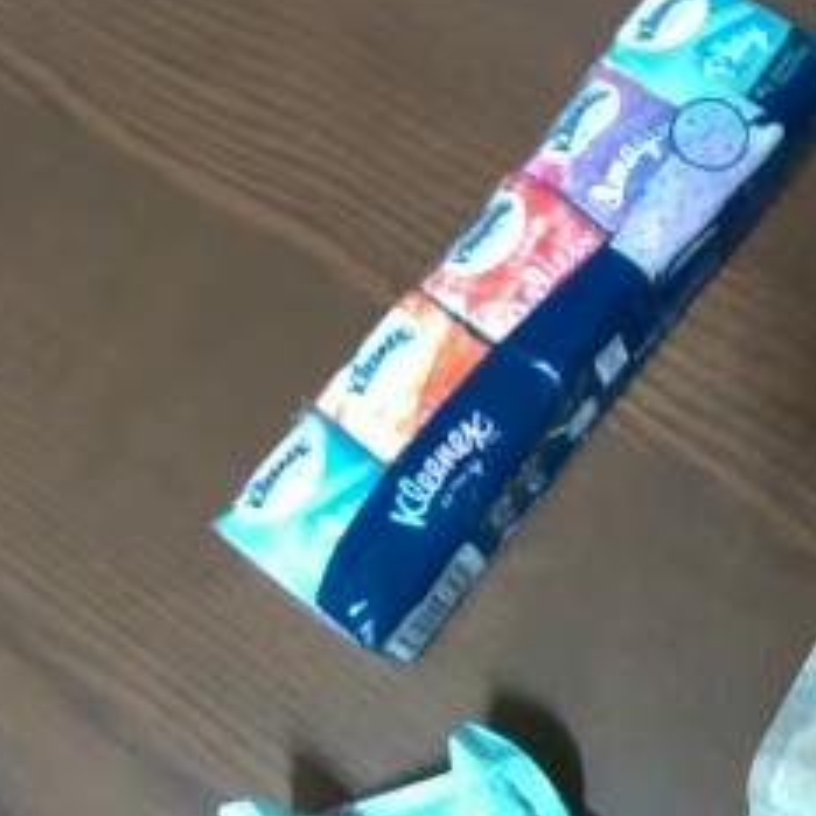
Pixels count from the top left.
Query: Before grasping, the arm should get the blue tissue pack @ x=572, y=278 into the image centre. Should the camera yaw left or right?
Result: Right
Query: Scanning sideways across the image, starting from which edge, right or left, would the blue tissue pack turn up sooner?
Result: Right
